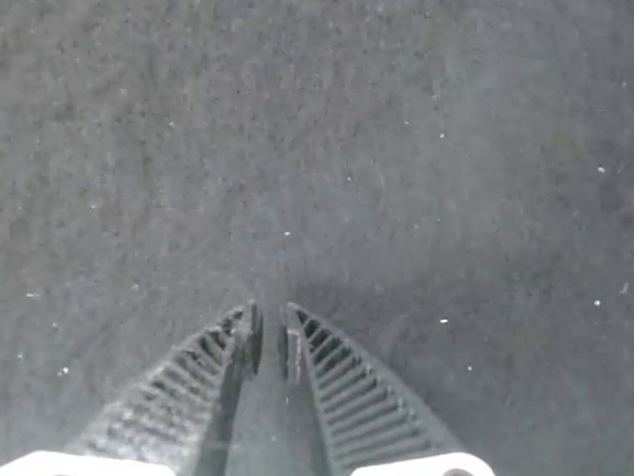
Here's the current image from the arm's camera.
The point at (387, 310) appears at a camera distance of 137 mm.
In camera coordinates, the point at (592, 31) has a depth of 151 mm.
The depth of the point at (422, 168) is 147 mm.
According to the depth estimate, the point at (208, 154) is 146 mm from the camera.
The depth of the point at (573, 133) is 149 mm.
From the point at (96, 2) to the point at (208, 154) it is 59 mm.
